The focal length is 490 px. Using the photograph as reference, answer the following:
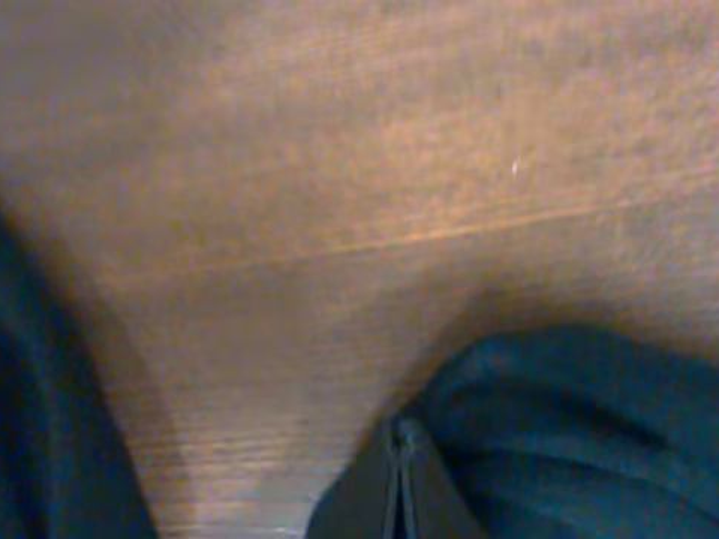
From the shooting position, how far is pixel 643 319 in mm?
115

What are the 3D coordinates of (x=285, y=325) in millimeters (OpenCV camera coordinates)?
(-21, 16, 145)

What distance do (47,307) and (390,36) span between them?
136mm

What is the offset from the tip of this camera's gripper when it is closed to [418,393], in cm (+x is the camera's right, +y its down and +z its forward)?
(0.8, 0.0, 3.7)

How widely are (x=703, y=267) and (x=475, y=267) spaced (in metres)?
0.056

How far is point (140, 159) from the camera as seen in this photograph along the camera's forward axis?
16.4 centimetres

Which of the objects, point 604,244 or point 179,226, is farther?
point 179,226

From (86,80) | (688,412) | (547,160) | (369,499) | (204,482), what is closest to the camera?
(369,499)

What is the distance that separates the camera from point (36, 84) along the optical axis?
0.591 feet

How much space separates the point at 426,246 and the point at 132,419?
107 millimetres

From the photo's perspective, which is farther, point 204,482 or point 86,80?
point 86,80

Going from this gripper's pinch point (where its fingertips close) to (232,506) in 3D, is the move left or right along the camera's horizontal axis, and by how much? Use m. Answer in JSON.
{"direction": "left", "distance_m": 0.045}

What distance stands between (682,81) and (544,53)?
0.116ft

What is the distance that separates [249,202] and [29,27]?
111 mm

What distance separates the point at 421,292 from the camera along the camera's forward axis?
0.133 meters

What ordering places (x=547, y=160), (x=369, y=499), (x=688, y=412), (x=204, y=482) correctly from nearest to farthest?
1. (x=369, y=499)
2. (x=688, y=412)
3. (x=547, y=160)
4. (x=204, y=482)

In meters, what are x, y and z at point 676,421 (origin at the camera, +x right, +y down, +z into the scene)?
(0.073, 0.035, 0.104)

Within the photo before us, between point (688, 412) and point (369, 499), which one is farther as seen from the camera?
point (688, 412)

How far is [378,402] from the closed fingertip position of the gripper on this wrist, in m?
0.041

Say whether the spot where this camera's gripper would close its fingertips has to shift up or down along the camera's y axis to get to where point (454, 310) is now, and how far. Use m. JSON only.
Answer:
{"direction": "up", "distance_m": 0.023}

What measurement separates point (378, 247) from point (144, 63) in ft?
0.333

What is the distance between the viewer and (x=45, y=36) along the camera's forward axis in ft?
0.592

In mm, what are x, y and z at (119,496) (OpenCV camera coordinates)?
(-69, 66, 147)

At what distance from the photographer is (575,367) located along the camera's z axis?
0.113 m

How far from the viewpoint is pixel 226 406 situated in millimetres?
150

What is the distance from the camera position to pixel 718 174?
0.112m

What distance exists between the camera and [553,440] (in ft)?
0.373
